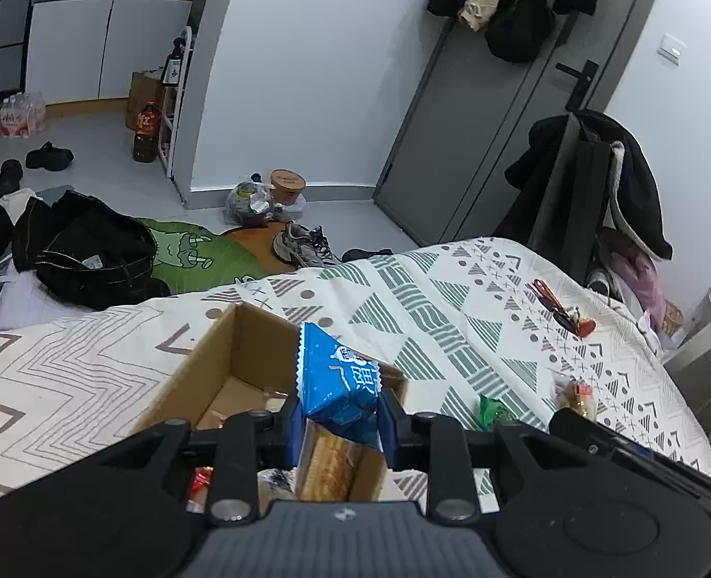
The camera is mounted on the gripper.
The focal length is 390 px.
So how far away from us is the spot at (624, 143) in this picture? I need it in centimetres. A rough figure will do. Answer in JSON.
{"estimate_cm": 74}
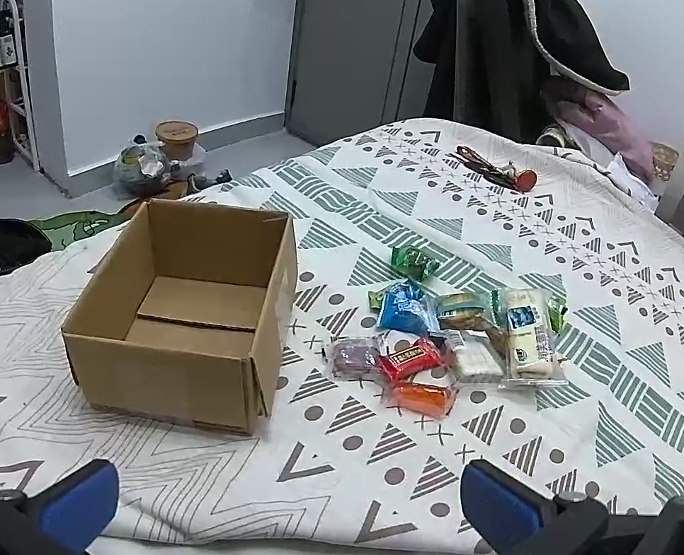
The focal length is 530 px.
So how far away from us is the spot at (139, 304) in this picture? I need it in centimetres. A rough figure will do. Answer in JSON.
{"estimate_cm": 52}
